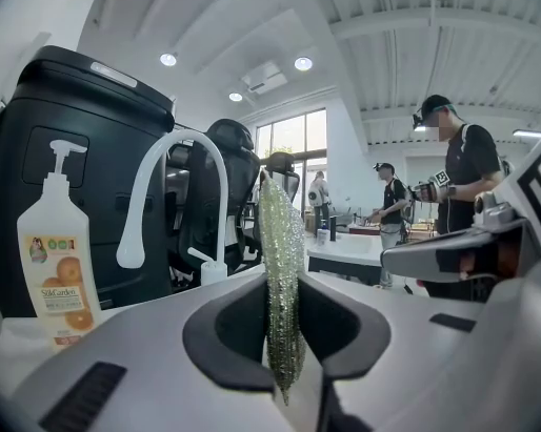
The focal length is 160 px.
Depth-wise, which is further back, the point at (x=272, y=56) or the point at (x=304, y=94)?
point at (x=304, y=94)
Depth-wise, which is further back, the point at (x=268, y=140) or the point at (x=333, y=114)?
point at (x=268, y=140)
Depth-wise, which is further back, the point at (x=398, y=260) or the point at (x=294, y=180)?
point at (x=294, y=180)
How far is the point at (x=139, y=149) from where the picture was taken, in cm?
36
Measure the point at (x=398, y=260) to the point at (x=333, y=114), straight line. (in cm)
547
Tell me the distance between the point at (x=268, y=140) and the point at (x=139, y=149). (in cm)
615
